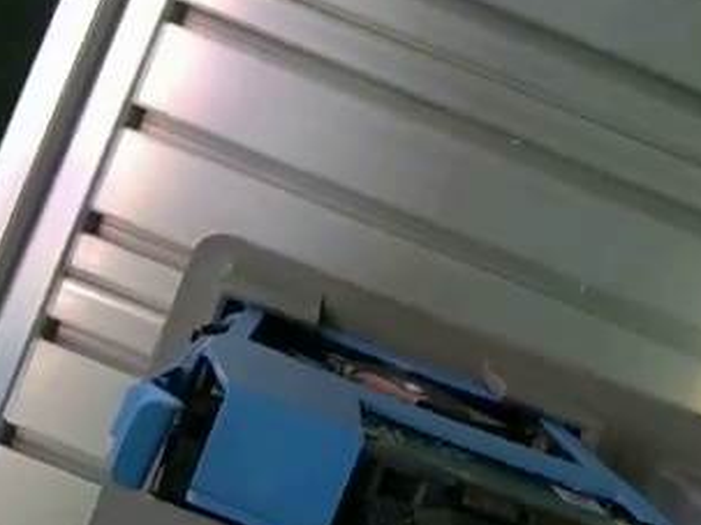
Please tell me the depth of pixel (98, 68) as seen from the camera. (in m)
0.326 m
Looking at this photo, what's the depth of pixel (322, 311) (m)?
0.316 m
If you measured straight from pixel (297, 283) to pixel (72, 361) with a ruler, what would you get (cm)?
8.3 cm
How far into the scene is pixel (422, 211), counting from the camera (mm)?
322 mm
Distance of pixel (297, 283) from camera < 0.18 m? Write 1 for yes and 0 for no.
0
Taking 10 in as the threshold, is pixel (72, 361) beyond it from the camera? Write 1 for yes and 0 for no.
1
